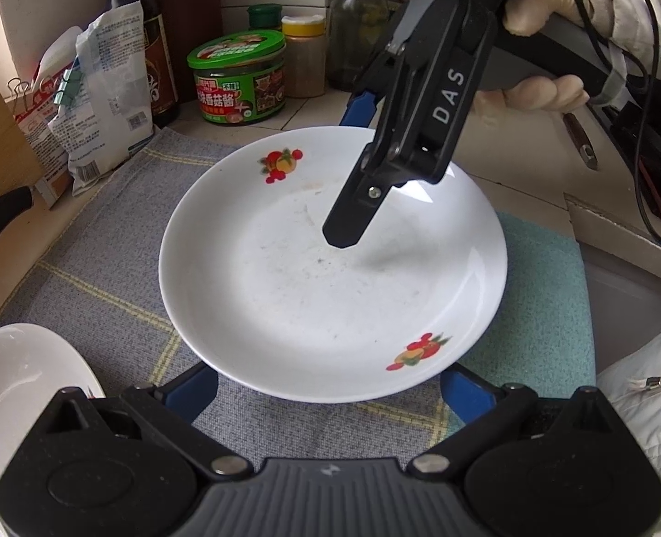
| point <393, 121> vs the grey cloth at <103, 259> closest | point <393, 121> |
| distance camera to the top plate at <315, 287> (metres) | 0.184 |
| point <422, 243> distance from lens (metres) | 0.187 |
